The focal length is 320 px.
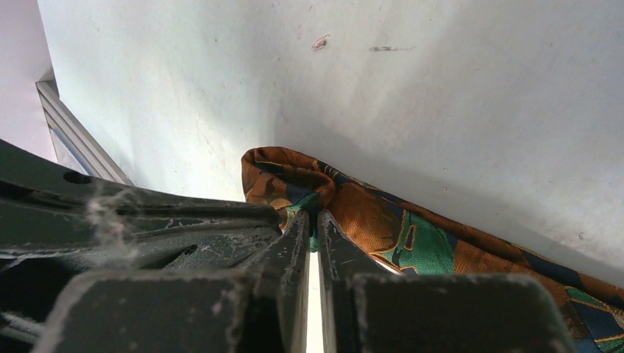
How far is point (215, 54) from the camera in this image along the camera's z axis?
185 millimetres

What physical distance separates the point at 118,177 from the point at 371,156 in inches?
13.24

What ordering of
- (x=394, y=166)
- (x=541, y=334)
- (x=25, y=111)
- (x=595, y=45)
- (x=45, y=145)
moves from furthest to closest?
(x=45, y=145) → (x=25, y=111) → (x=394, y=166) → (x=595, y=45) → (x=541, y=334)

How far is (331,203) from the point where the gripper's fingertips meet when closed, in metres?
0.011

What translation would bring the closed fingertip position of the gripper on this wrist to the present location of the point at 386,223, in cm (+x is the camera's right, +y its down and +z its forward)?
(3.1, 0.2, -1.4)

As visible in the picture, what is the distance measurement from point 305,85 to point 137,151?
23.1 cm

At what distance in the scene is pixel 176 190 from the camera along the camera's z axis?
286 millimetres

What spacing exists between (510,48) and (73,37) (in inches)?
14.73

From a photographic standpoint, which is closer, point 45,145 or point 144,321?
point 144,321

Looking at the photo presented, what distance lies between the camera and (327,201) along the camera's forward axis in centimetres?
15.0

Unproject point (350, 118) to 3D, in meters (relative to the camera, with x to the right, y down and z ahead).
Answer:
(0.016, -0.027, 0.144)

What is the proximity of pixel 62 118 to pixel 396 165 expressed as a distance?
0.482 m

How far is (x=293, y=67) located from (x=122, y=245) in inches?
4.14

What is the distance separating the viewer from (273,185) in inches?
5.96

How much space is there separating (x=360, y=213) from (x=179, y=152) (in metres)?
0.176

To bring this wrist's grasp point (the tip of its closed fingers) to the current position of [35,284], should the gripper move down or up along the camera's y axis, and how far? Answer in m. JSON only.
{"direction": "down", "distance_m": 0.018}

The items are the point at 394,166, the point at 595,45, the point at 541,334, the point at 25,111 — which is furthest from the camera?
the point at 25,111

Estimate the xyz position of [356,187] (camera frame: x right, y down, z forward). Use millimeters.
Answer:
(19, 5, 147)

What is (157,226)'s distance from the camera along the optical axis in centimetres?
11.6

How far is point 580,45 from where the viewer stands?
0.088 meters

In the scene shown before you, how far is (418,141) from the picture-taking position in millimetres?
128

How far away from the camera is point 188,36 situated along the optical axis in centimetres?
19.4

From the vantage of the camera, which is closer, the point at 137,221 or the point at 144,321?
the point at 144,321

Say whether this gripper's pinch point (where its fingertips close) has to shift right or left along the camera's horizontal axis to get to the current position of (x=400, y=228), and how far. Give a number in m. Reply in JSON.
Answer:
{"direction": "right", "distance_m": 0.037}

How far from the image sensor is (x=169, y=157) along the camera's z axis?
0.890ft

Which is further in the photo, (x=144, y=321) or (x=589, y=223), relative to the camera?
(x=589, y=223)

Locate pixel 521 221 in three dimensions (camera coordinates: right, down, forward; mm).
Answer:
(75, 16, 114)
